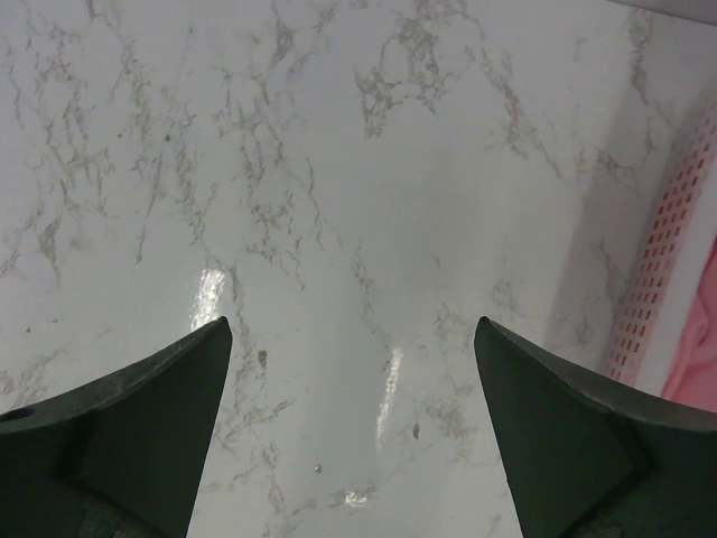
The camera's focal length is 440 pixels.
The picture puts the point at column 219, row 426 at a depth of 33.5 centimeters.
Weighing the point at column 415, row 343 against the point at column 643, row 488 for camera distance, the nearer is the point at column 643, row 488.
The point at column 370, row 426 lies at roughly 33.2 centimeters from the camera.
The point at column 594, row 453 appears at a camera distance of 7.6 centimeters.
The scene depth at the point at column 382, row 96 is 32.3 centimeters.
